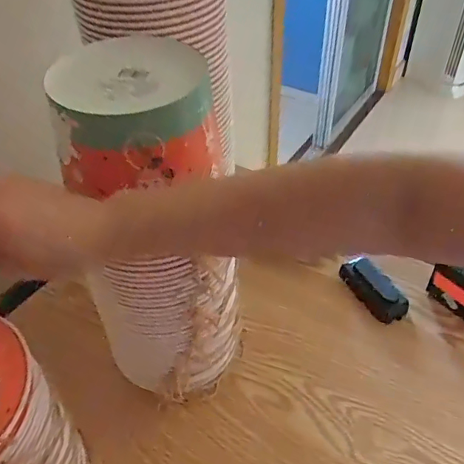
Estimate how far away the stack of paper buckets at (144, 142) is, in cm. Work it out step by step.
Endpoints: (108, 38), (181, 399)
Real size ≈ 38.3 cm
Size in pixels = √((181 − 108)² + (399 − 38)²) = 368 px
Focal length ≈ 500 px
Depth = focal length × real size ÷ size in pixels = 500 × 38.3 ÷ 368 = 52.0 cm
